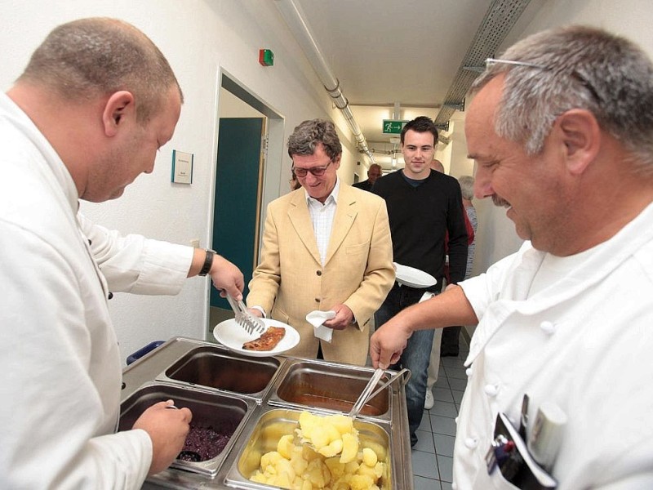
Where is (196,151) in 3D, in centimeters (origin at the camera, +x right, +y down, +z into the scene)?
(-90, -64, 241)

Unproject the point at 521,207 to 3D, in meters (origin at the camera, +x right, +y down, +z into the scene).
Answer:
(0.40, -0.08, 0.73)

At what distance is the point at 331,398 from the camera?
4.48ft

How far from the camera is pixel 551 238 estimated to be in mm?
725

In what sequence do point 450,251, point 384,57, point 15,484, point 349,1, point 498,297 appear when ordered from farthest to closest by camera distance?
point 384,57 > point 349,1 > point 450,251 > point 498,297 > point 15,484

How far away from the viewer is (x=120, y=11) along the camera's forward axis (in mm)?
1674

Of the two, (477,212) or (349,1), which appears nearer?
(349,1)

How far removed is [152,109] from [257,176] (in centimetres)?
323

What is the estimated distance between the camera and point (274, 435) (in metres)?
1.10

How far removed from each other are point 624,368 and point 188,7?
8.63 ft

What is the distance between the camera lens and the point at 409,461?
0.92 m

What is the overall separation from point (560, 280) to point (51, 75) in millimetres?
1061

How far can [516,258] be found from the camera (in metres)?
1.04

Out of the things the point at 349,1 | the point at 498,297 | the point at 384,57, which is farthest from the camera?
the point at 384,57

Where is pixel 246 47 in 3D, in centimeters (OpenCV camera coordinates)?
(-66, -162, 288)

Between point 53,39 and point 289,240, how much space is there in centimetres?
130

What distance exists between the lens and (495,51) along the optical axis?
4105mm

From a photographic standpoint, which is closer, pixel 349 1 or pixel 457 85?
pixel 349 1

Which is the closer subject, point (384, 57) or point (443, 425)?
point (443, 425)

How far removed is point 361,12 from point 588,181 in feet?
12.7

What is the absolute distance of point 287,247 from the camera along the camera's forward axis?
73.4 inches

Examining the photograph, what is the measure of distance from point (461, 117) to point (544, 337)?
6.11 meters

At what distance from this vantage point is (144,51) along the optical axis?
2.38 feet
